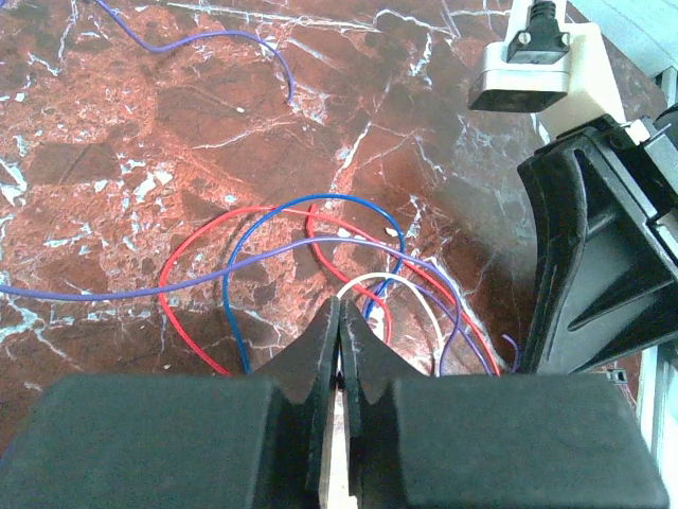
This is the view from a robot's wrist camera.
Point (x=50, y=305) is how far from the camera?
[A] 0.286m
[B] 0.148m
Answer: B
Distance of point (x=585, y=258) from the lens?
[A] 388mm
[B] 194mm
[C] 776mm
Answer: B
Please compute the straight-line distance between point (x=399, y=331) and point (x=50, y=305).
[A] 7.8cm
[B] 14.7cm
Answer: B
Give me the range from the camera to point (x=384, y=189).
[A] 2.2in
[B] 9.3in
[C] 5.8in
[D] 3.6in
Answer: B
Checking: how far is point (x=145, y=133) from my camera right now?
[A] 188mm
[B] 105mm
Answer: A
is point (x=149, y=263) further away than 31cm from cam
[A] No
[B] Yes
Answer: A
